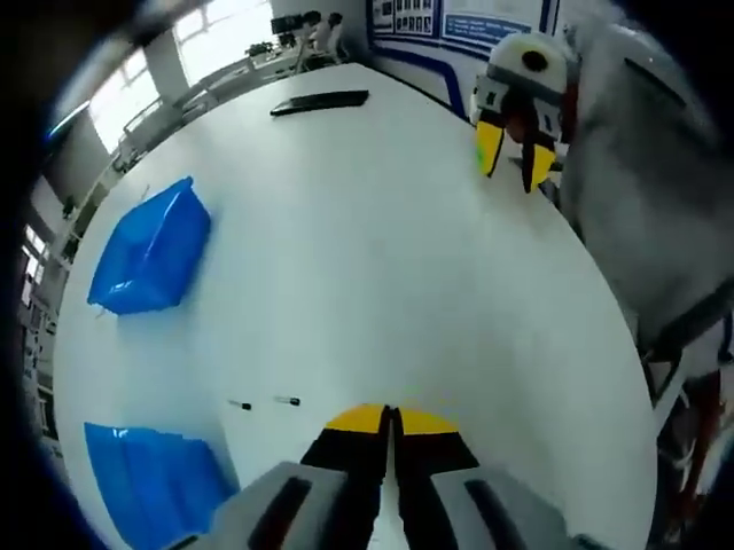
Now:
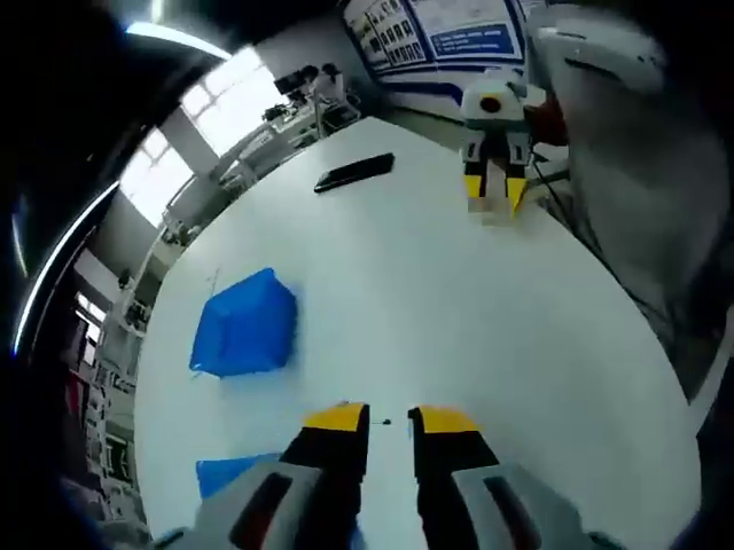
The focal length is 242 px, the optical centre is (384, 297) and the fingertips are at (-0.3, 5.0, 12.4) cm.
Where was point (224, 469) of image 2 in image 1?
[111, 438]
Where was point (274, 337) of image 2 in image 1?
[176, 267]
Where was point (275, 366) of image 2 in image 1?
[170, 303]
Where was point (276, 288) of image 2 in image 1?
[191, 204]
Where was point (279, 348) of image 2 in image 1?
[178, 282]
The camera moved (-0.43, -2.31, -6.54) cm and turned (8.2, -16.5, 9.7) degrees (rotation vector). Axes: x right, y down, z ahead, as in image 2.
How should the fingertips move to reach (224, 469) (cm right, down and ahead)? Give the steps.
Match in image 1: (111, 438)
Lens distortion: too large to triangulate
Depth by eye ~ 17.0 cm
Right of the camera ~ -17.7 cm
Down from the camera ~ 18.9 cm
From the fingertips = (right, down, depth) - fingertips = (-17.7, 18.9, 17.0) - (-0.3, 5.0, 12.4) = (-17.4, 13.9, 4.6) cm
If I closed now, would that point be between the fingertips? no
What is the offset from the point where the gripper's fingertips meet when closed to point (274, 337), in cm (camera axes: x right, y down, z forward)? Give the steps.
Match in image 1: (176, 267)
Lens distortion: too large to triangulate
Depth by eye ~ 25.5 cm
Right of the camera ~ -12.6 cm
Down from the camera ~ 4.6 cm
From the fingertips = (right, down, depth) - fingertips = (-12.6, 4.6, 25.5) - (-0.3, 5.0, 12.4) = (-12.3, -0.4, 13.1) cm
If I closed now, would that point be between the fingertips? no
